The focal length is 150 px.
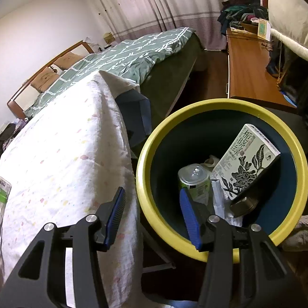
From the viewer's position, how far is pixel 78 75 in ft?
4.756

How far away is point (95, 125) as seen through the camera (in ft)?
0.688

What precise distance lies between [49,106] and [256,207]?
1.871ft

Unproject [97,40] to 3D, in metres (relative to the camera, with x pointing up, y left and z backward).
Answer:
(2.543, 1.248, -2.339)

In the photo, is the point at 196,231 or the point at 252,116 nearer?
the point at 196,231

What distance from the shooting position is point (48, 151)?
0.216 metres

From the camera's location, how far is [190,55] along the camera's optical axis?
1.233m

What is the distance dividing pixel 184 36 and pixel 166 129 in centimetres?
150.7

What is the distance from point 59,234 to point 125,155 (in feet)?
0.679

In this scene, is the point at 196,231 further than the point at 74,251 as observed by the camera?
Yes

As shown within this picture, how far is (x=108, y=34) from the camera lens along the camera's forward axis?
234.0 centimetres

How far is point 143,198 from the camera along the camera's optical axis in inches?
6.31

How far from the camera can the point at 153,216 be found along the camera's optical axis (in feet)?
0.475

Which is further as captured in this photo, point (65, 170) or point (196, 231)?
point (65, 170)

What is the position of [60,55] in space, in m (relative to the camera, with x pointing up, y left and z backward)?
(1.810, 1.693, -1.783)

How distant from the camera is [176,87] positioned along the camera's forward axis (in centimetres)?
103.7

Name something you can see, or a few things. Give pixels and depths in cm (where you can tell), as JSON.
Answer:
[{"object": "black-and-white flowered carton", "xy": [246, 163], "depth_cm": 19.8}, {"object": "yellow-rimmed bin", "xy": [300, 166]}, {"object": "green can", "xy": [193, 178], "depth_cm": 23.3}]

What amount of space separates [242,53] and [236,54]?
0.201 feet
